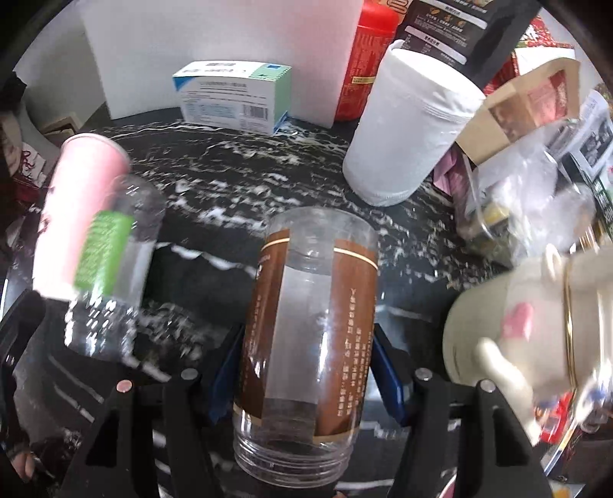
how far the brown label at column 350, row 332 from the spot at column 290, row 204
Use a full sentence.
The direct distance between the brown label at column 350, row 332 and the spot at column 290, row 204 works out to 14.0cm.
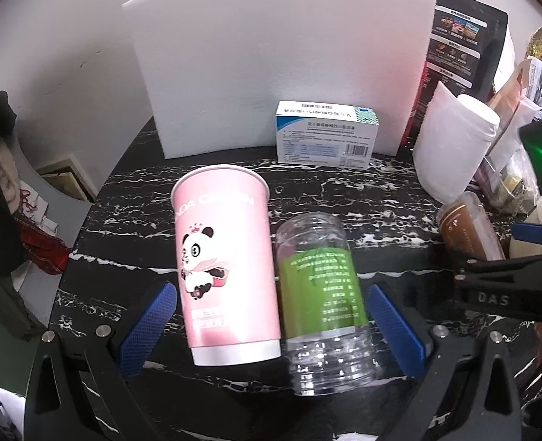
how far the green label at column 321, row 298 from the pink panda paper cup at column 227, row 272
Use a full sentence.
The direct distance between the green label at column 321, row 298 and the pink panda paper cup at column 227, row 272 works out to 5.9cm.
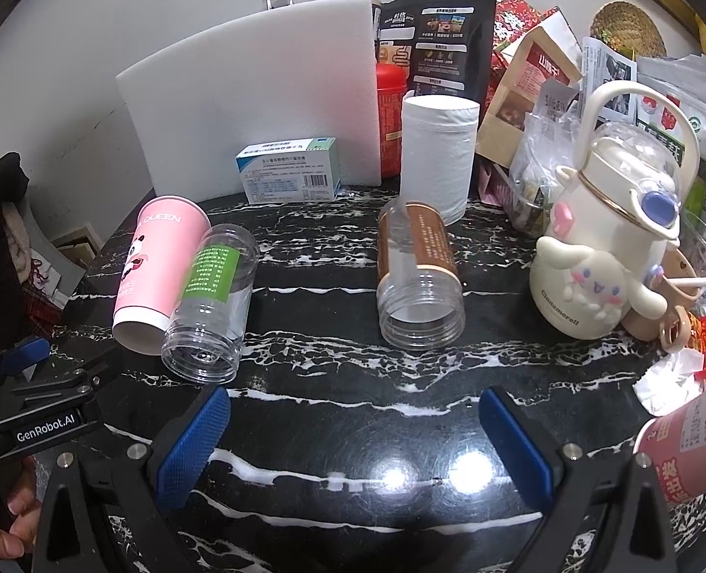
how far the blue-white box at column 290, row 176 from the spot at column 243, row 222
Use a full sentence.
The direct distance between the blue-white box at column 290, row 176 and the spot at column 243, row 222 works out to 8.2cm.
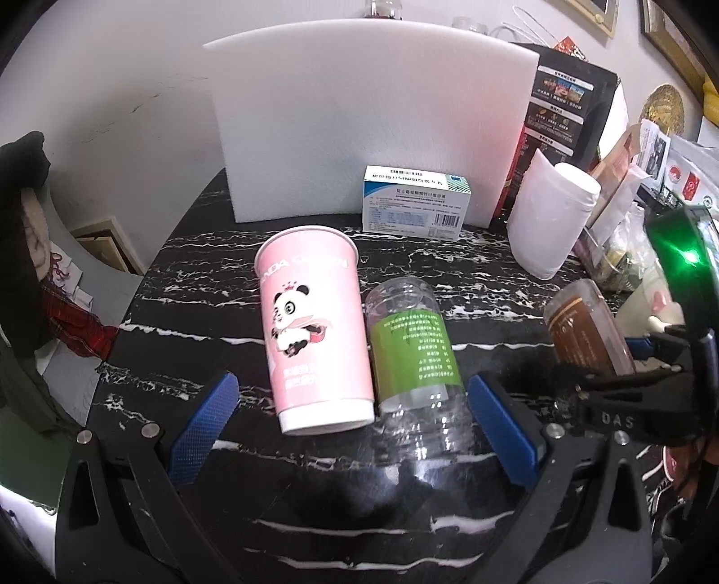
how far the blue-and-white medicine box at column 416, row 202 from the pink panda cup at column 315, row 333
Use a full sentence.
The direct distance between the blue-and-white medicine box at column 416, row 202 and the pink panda cup at column 315, row 333 works out to 20.3cm.
